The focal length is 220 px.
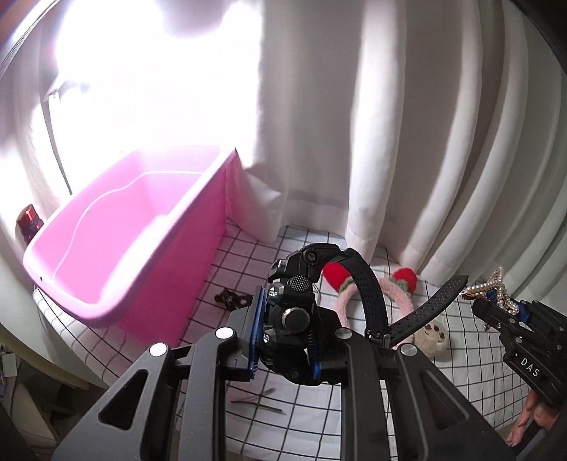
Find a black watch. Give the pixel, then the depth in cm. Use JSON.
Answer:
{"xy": [294, 312], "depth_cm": 8.3}

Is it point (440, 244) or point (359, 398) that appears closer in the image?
point (359, 398)

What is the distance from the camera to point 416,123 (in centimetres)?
26.3

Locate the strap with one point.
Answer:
[422, 309]

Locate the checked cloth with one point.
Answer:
(471, 358)

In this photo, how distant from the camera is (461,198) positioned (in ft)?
0.932

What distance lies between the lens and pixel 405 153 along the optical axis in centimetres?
31.5

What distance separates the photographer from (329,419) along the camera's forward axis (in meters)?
0.212

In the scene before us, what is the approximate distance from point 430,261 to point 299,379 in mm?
411

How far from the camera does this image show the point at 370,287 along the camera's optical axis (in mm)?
110

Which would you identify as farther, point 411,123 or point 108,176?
point 108,176

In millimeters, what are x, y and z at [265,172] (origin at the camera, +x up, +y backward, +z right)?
(107, -346, -30)

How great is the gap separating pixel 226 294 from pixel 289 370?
10.18 inches

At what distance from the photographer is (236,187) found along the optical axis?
0.389 meters

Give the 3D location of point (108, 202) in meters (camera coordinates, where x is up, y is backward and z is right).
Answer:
(0.067, -0.316, -0.339)

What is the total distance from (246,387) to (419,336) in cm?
27.5

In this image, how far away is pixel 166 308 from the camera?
0.235 meters

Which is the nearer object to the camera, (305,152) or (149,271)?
(149,271)

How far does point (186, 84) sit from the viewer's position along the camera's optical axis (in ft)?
1.053

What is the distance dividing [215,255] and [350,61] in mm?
418
